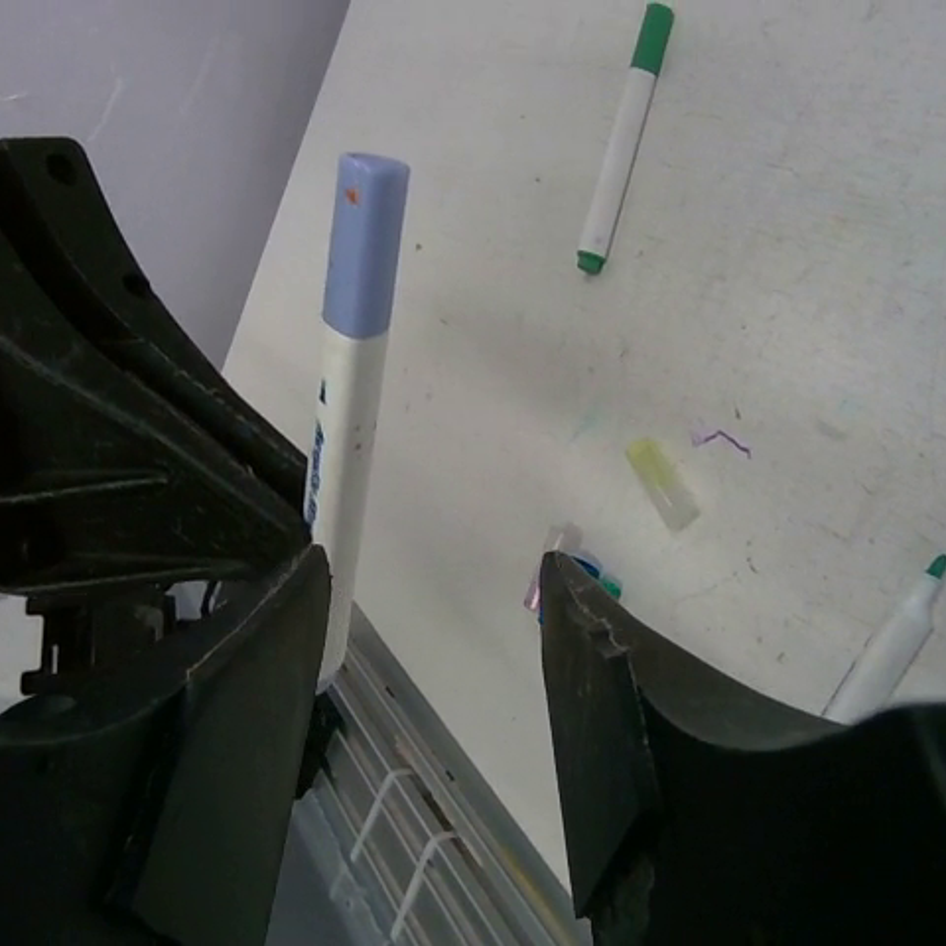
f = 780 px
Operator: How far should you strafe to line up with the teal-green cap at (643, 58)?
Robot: 8.5cm right, roughly.
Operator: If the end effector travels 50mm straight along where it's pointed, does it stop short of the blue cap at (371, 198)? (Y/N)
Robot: N
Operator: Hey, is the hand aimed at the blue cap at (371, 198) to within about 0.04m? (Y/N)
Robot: N
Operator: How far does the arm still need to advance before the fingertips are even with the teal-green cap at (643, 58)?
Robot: The teal-green cap at (643, 58) is 28.9cm ahead.
